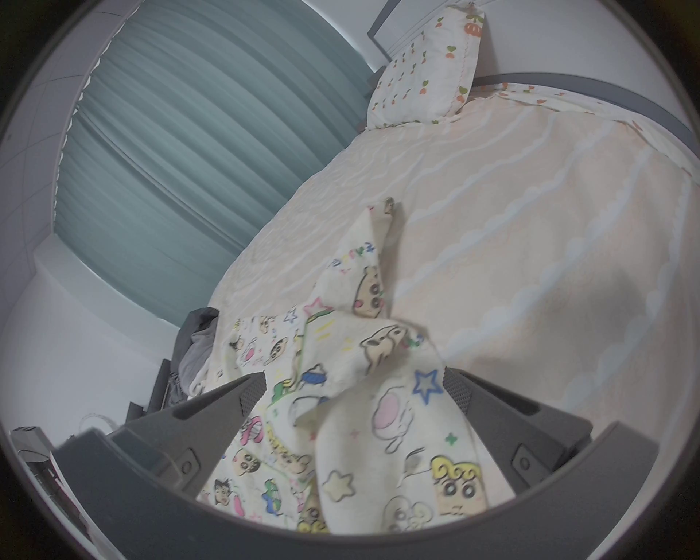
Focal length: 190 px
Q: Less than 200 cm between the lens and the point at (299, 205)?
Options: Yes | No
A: Yes
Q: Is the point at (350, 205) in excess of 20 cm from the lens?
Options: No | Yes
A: Yes
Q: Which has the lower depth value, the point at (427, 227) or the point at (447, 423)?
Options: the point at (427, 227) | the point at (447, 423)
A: the point at (447, 423)
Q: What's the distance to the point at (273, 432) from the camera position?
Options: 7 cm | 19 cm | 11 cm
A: 11 cm
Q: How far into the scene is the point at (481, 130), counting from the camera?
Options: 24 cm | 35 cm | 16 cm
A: 24 cm
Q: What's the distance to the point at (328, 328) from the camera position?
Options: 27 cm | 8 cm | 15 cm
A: 15 cm
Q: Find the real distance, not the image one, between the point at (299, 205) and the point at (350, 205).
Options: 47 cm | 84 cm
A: 47 cm
